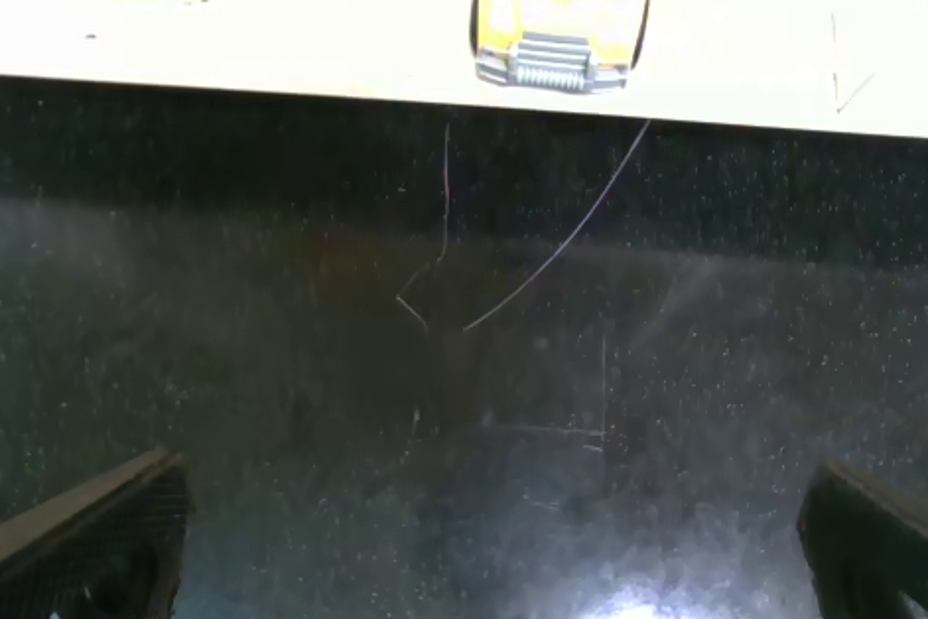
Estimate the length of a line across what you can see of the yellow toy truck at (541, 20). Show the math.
Real size ~ 5.7 cm
Endpoints: (473, 20), (645, 20)
Size in pixels = 645 - 473 = 172 px
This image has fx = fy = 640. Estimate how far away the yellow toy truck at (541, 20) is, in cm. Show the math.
Distance from the camera = focal length * real size / size in pixels = 640 * 5.7 / 172 = 21.2 cm
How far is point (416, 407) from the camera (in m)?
0.313
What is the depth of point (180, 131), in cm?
35.9
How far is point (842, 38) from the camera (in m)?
0.242
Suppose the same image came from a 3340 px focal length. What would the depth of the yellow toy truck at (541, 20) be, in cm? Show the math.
Distance from the camera = focal length * real size / size in pixels = 3340 * 5.7 / 172 = 110.7 cm
